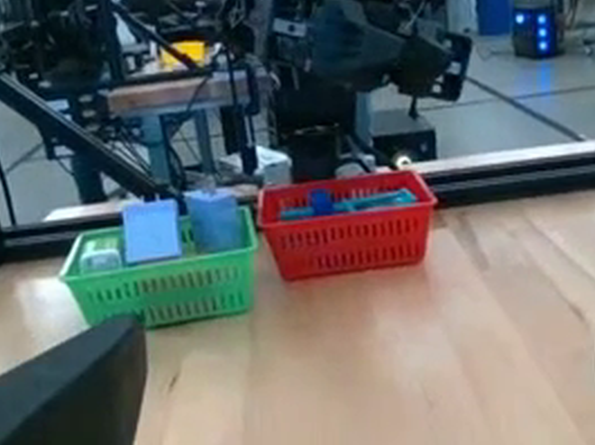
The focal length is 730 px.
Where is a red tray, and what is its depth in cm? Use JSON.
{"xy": [344, 243], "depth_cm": 62.4}
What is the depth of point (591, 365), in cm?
45.7
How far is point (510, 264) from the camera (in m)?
0.616
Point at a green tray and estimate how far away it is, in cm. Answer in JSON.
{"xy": [194, 288], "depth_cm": 56.7}
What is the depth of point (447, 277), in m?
0.607
